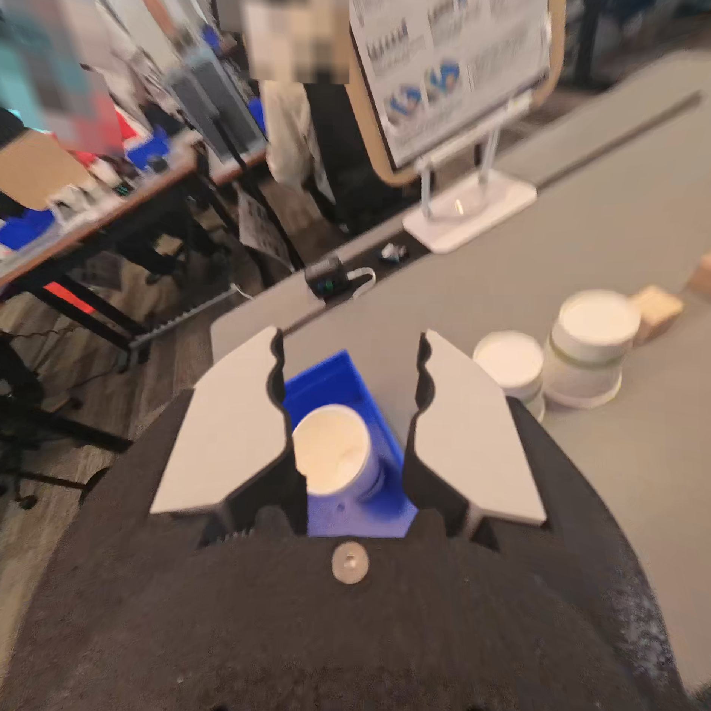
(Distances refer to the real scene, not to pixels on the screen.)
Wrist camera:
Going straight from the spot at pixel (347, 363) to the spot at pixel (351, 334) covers 14.7 centimetres.
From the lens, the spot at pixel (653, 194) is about 48.9 centimetres away.
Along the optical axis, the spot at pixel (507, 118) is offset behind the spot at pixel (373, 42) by 9.5 centimetres.
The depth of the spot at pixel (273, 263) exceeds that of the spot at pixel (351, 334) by 164.5 centimetres.
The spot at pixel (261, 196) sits 131.7 centimetres from the camera.
